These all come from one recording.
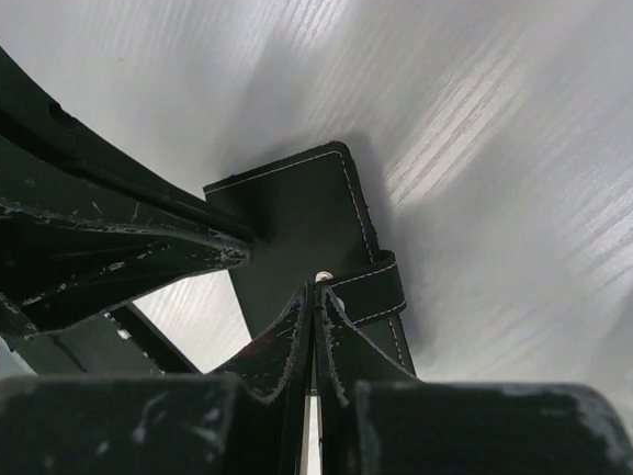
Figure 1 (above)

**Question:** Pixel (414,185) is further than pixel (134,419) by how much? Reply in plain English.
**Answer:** Pixel (414,185) is 0.132 metres farther back.

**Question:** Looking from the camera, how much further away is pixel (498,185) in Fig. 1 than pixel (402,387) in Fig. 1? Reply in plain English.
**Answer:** The gap is 0.116 metres.

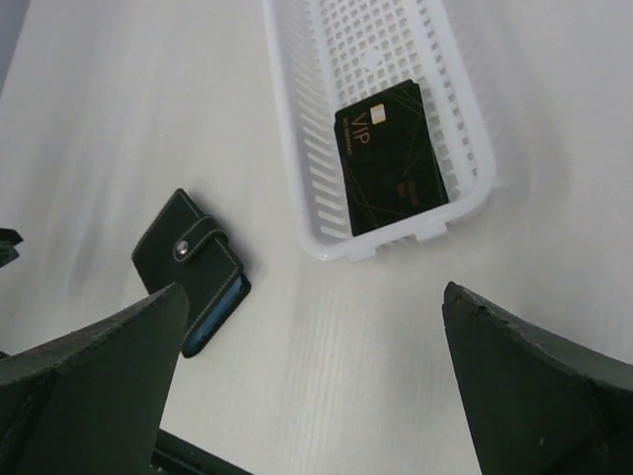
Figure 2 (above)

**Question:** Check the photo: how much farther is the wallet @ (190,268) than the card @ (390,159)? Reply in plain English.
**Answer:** Estimated 0.059 metres.

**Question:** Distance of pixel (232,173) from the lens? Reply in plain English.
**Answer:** Looks like 0.328 metres.

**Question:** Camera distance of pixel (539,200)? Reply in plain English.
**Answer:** The camera is 0.205 metres from pixel (539,200).

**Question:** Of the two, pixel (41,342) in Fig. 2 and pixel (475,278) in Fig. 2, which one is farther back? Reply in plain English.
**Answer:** Pixel (41,342) in Fig. 2 sits farther back.

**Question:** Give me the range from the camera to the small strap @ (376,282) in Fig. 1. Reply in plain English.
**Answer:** Maybe 0.161 metres.

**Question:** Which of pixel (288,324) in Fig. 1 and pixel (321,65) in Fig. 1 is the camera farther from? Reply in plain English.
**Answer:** Pixel (321,65) in Fig. 1, it's more distant.

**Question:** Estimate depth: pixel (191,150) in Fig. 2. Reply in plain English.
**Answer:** The depth is 0.364 metres.

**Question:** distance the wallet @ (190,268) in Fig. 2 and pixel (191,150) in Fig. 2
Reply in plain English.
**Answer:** Approximately 0.114 metres.

